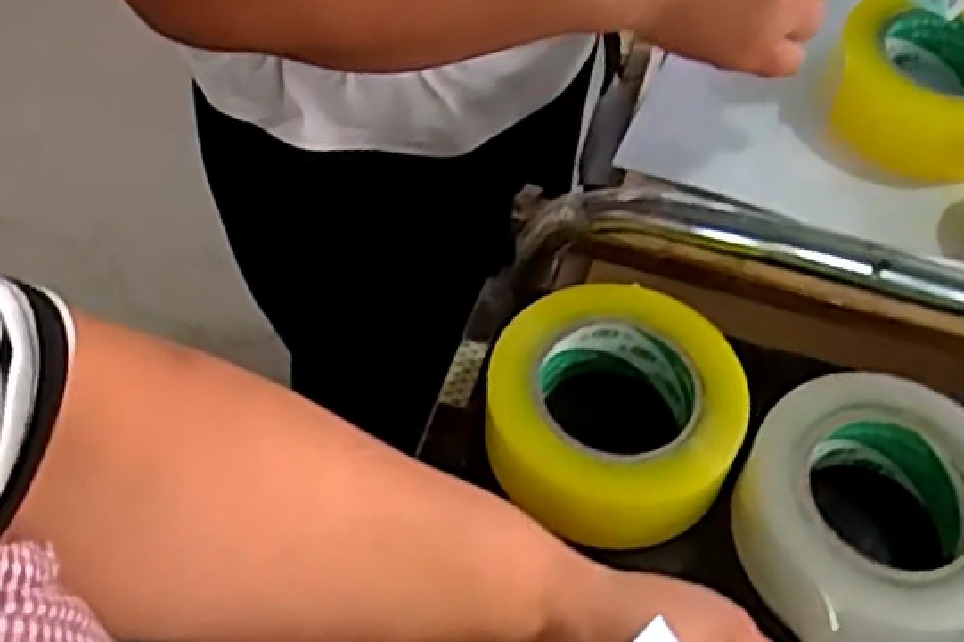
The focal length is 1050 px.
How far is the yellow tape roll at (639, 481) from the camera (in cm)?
51.8
